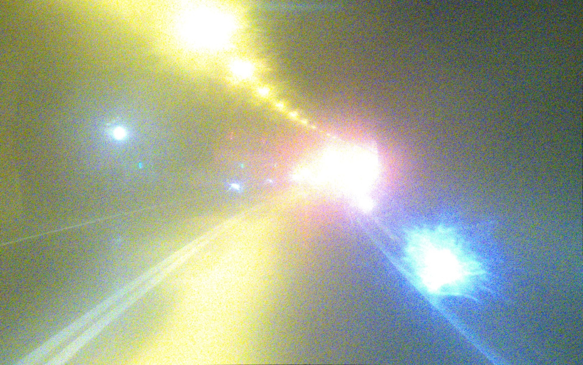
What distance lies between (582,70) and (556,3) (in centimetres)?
104

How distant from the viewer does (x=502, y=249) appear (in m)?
16.5

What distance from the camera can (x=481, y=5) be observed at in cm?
1657

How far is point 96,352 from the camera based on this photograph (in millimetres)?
8450

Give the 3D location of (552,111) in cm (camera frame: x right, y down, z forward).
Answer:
(355, -91, 1408)

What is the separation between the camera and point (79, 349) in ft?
28.0

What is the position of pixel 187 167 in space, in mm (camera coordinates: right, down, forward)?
(-6162, -680, 62952)

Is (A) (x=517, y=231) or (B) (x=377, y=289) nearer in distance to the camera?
(B) (x=377, y=289)

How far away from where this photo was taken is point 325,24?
26.9 meters

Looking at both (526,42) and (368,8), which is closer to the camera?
(526,42)

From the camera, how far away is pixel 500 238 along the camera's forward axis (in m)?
16.9

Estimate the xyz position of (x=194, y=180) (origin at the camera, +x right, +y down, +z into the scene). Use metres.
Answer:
(-5.77, 0.13, 63.21)

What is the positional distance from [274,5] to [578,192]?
44.5ft

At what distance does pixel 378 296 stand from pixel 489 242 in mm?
6016

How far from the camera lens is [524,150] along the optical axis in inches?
625

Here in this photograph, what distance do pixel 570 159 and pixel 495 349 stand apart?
17.8 ft

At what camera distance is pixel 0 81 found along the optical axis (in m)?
23.6

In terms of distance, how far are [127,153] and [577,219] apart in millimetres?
34556

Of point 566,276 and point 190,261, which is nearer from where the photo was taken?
point 566,276

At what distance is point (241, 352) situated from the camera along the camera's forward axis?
8.30 m

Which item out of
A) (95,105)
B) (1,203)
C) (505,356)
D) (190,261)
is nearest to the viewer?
(505,356)

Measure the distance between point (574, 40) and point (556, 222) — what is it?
7.72ft

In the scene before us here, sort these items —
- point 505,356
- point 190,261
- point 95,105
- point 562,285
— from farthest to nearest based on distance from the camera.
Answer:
point 95,105
point 190,261
point 562,285
point 505,356
